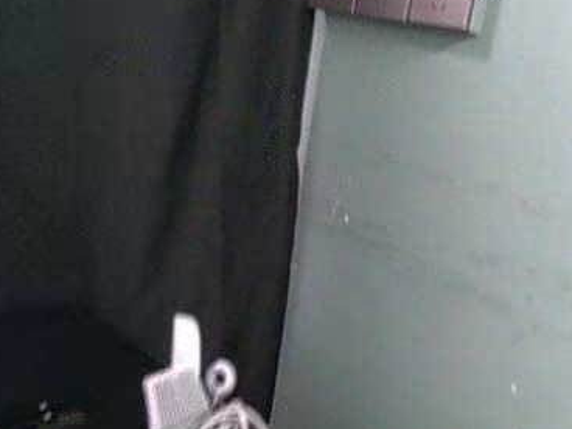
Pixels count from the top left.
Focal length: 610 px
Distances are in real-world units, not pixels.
**Say how far point [72, 120] is from point [364, 282]. Use a full sentence.**
A straight line from point [72, 120] to point [364, 282] would be 45.9 cm long.

**For this image, determine the depth of point [72, 120]. Use a full sentence.**
From where the picture was taken, point [72, 120] is about 82.3 cm away.

**Distance between point [330, 282] and point [566, 25] please
Use a full sentence.**
The distance from point [330, 282] to point [566, 25] is 50.3 cm.

**What depth does the camera see point [11, 235] at? Use a full sentence.**
The camera sees point [11, 235] at a depth of 84.0 cm.

**If I drew a straight line from point [289, 39] to point [11, 235], how long would it be? Use a full sentence.**
Taking depth into account, point [289, 39] and point [11, 235] are 46.0 cm apart.

